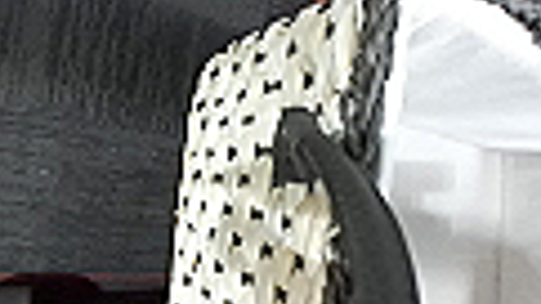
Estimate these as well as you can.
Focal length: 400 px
the spot at pixel (x=64, y=60) depth estimate	46 cm
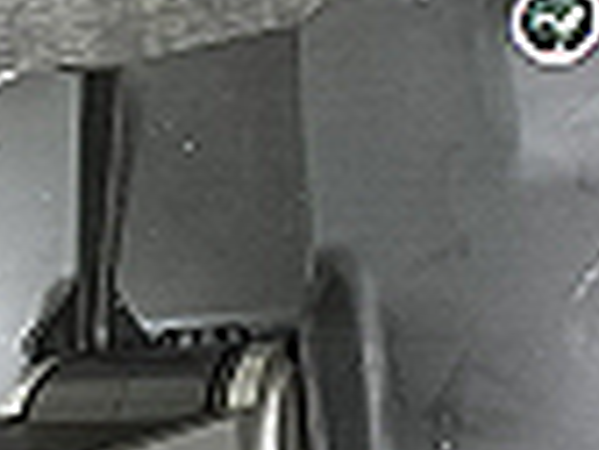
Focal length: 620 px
the spot at pixel (x=110, y=403) depth estimate	36 cm
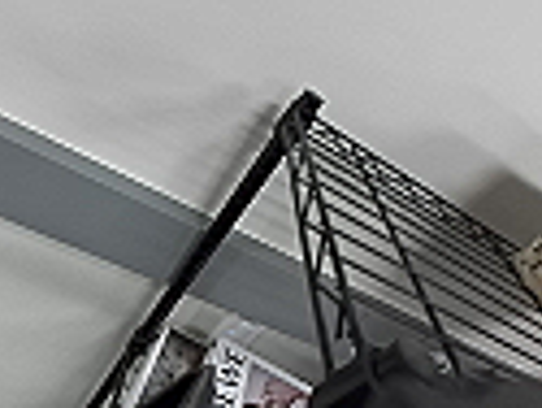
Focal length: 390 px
the shelf at (x=231, y=219) depth estimate	51 cm
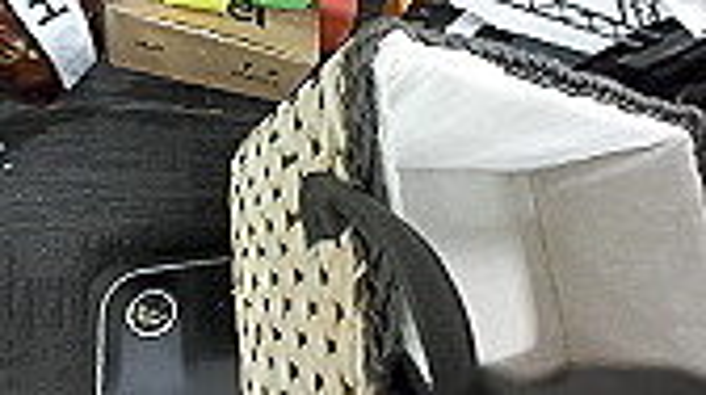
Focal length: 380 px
the spot at pixel (x=220, y=107) depth estimate	65 cm
